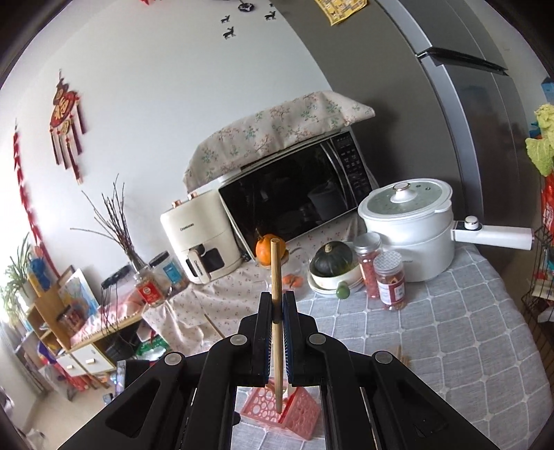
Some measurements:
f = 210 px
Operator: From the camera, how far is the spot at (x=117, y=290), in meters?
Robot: 0.899 meters
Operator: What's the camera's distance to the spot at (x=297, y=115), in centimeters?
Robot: 52.6 centimeters
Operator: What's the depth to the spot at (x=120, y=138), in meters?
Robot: 0.731 meters
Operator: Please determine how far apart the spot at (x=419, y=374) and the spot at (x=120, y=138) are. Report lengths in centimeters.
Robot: 132.5 centimeters
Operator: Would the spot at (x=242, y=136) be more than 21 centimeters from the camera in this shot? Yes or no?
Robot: Yes
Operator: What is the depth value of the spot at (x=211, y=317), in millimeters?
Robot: 731 millimeters
